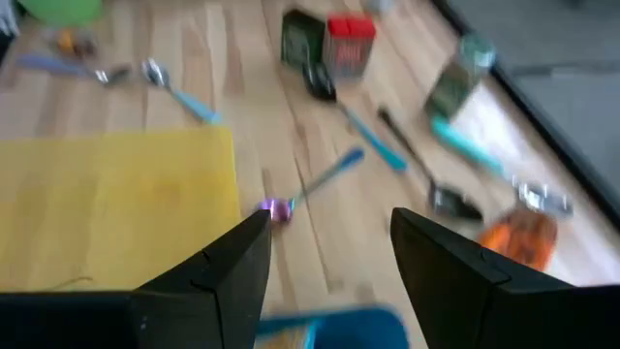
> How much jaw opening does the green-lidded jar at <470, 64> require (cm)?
I'd put it at 4.1cm.
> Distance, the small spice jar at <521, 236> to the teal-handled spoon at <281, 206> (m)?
I'd say 0.255m.
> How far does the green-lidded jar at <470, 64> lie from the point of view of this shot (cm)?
Looks like 37.0cm.
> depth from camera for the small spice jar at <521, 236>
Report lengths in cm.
It's about 32.9cm away.
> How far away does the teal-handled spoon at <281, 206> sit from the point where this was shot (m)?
Maybe 0.337m.
